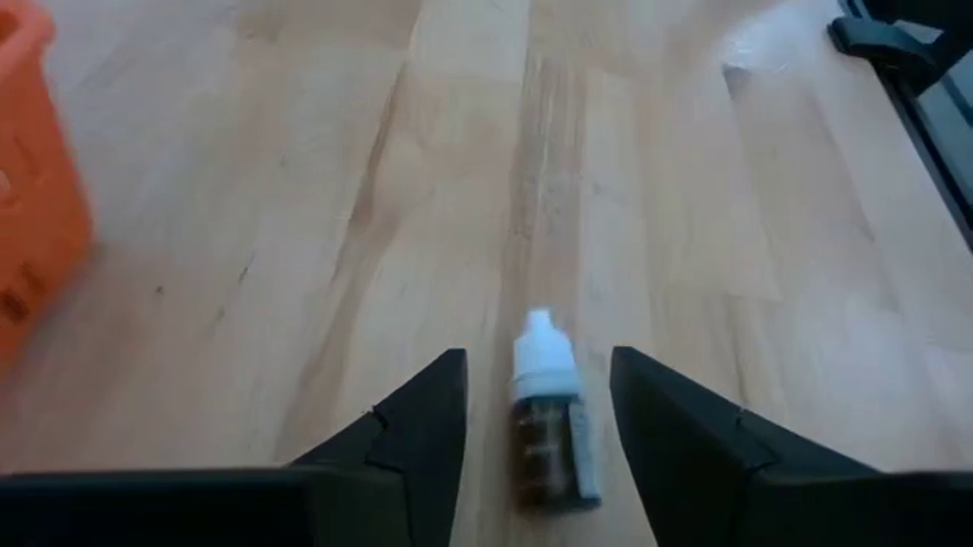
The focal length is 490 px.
From the end effector fingertips to the white cap seen at (543, 359) it is 0.7 centimetres.
